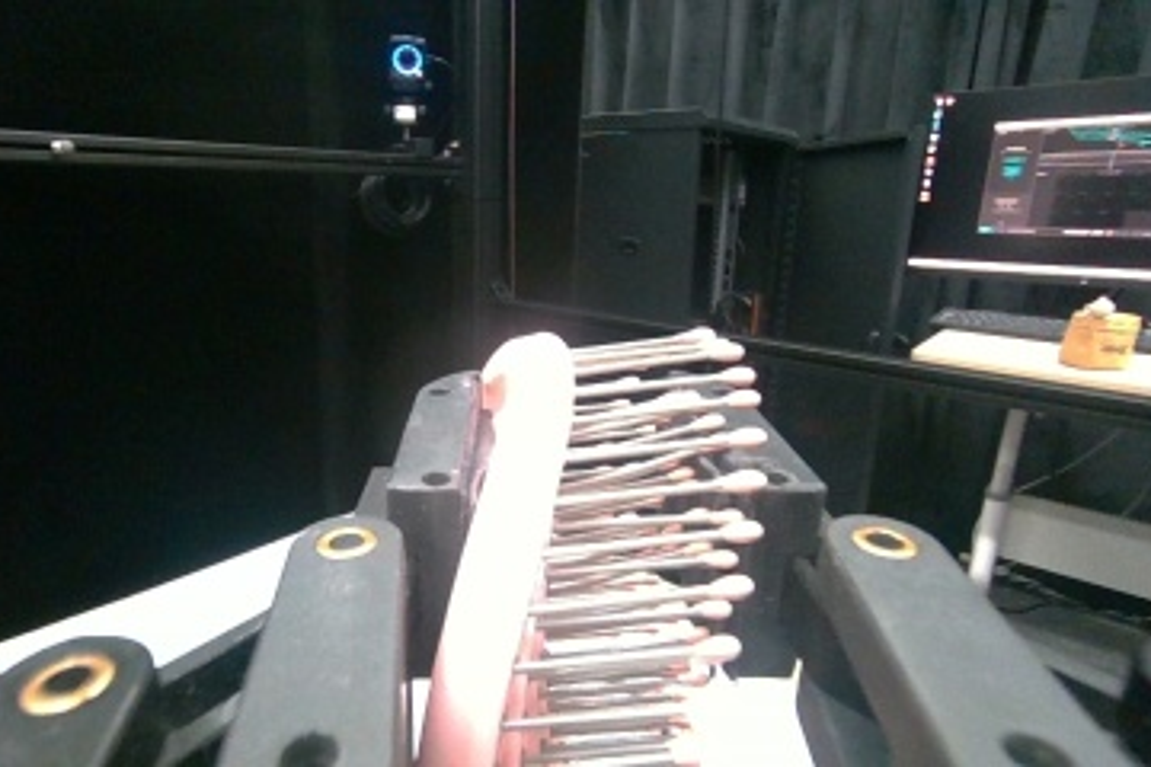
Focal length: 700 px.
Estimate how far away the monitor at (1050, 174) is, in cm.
127.2
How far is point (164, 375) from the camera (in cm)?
117.1
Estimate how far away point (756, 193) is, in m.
1.876
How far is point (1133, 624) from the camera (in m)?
1.629
